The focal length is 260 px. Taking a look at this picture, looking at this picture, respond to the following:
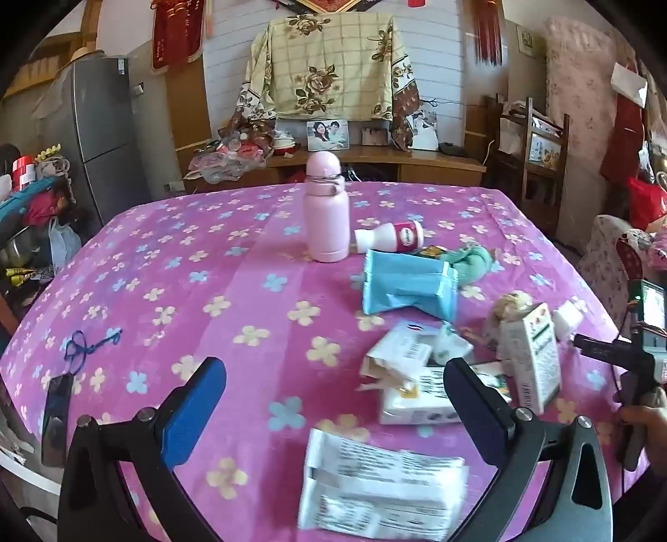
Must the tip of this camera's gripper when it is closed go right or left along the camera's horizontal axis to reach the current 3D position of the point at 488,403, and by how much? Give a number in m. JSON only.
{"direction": "right", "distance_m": 0.052}

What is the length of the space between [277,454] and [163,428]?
0.170 m

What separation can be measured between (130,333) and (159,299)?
0.269 ft

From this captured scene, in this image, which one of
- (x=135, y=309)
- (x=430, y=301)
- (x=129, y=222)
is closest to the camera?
(x=430, y=301)

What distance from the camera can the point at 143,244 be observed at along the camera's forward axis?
1.730 feet

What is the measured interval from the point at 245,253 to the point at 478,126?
5.938 feet

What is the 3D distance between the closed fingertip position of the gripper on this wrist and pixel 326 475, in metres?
0.109

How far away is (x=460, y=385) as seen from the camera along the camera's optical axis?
0.088m

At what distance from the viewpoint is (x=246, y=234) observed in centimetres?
50.8

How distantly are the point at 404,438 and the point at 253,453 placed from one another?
13.7 centimetres

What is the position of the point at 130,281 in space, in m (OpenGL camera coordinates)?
(-0.416, 0.010, -0.406)

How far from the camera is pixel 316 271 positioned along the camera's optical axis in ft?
1.288

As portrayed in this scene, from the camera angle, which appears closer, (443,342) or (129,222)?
(443,342)

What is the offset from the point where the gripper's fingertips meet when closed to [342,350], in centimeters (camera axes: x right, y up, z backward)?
(1.0, -3.6, -14.8)

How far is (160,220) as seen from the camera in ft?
2.128

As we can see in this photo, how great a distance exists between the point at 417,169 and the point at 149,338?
1463 mm

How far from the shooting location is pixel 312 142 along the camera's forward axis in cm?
138.6

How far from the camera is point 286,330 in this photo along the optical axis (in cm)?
30.4

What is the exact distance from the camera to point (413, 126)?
1.363m

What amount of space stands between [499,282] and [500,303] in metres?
0.123

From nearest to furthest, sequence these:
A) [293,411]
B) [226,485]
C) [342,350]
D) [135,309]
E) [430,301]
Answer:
[226,485]
[293,411]
[342,350]
[430,301]
[135,309]

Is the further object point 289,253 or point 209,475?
point 289,253

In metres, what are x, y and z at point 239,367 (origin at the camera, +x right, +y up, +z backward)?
(-0.105, -0.091, -0.263)

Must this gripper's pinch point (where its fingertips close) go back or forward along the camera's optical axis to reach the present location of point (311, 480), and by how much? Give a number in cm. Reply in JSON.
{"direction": "forward", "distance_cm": 2.1}

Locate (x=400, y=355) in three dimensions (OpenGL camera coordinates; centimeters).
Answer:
(5.5, -5.5, -19.6)

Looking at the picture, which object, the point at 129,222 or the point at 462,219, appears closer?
the point at 462,219

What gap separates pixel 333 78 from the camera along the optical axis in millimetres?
1143
